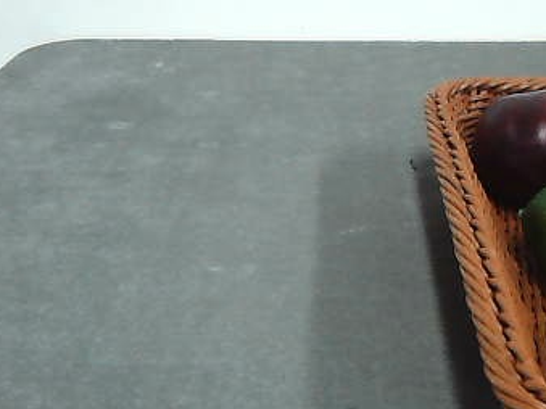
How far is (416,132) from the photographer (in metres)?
0.52

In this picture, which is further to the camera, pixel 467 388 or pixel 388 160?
pixel 388 160

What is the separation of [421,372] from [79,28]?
0.54 m

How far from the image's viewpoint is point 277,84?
2.032 ft

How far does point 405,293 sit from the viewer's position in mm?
350

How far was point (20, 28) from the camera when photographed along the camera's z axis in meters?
0.72

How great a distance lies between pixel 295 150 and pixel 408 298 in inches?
7.11

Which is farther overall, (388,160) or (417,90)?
(417,90)

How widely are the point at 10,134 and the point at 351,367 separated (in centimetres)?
33.9

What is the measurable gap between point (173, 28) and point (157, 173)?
0.28m

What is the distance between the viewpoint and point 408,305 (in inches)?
13.47

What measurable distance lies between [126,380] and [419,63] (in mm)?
449

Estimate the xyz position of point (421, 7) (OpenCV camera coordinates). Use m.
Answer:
(0.141, -0.186, 0.700)

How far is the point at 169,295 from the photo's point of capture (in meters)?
0.36

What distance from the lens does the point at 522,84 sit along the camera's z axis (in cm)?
42.0

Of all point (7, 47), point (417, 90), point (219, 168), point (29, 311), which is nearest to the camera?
point (29, 311)

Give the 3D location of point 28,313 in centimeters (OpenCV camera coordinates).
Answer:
(-11.3, 5.1, 34.9)

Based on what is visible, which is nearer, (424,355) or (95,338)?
(424,355)

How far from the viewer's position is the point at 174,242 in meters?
0.40

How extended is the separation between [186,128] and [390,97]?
0.17m

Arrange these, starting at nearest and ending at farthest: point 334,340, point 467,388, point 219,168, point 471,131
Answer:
1. point 467,388
2. point 334,340
3. point 471,131
4. point 219,168

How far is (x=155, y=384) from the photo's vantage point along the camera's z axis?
0.994 ft

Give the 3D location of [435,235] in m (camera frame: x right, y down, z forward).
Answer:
(0.089, 0.017, 0.396)
